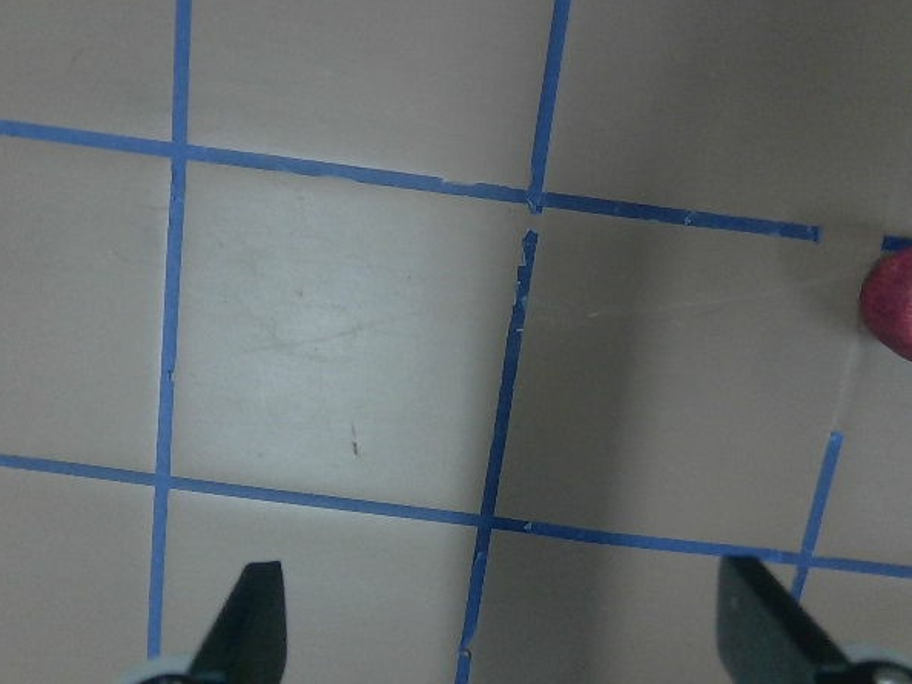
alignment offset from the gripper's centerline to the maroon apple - Right by 273 mm, up by 45 mm
